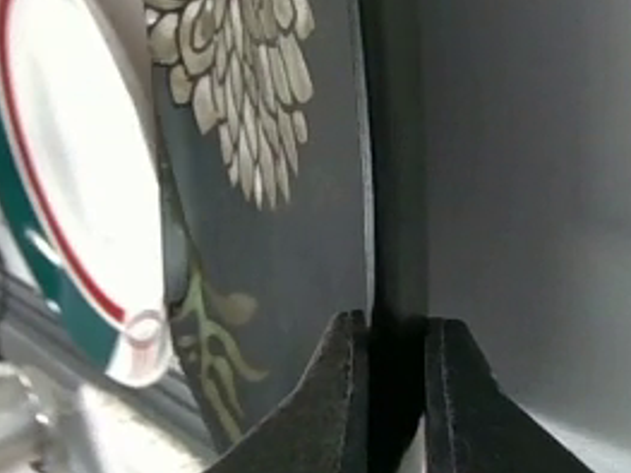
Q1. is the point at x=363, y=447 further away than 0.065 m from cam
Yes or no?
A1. Yes

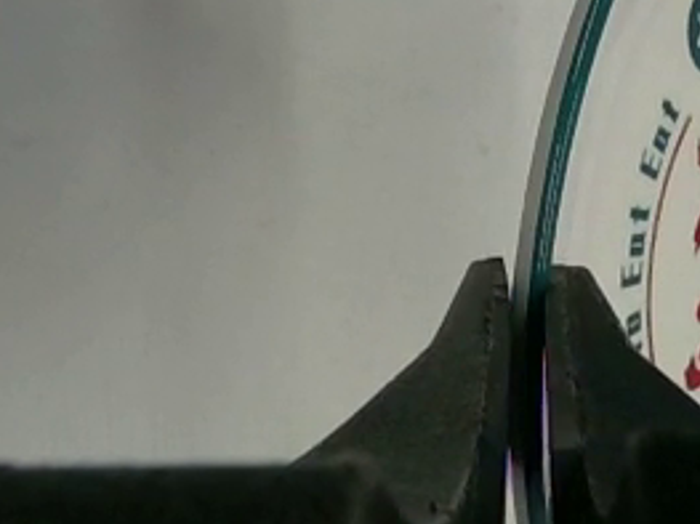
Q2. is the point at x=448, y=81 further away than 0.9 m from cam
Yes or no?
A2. No

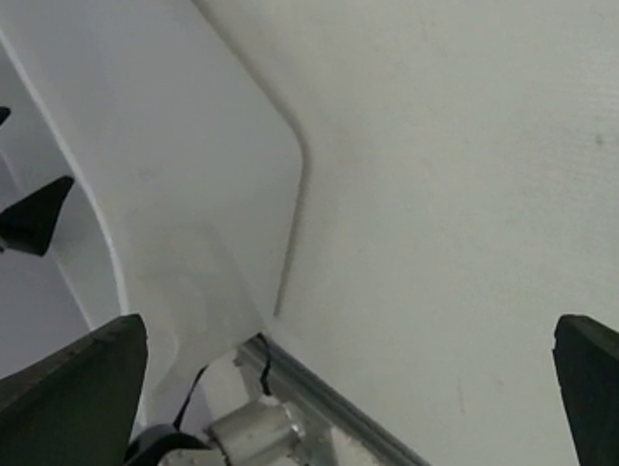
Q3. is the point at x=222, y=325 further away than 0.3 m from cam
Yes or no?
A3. Yes

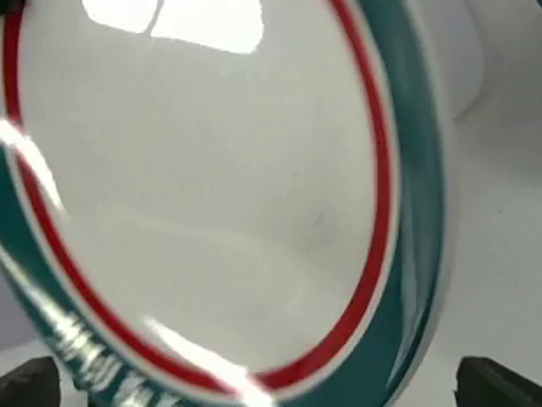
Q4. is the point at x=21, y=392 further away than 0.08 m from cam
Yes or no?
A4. Yes

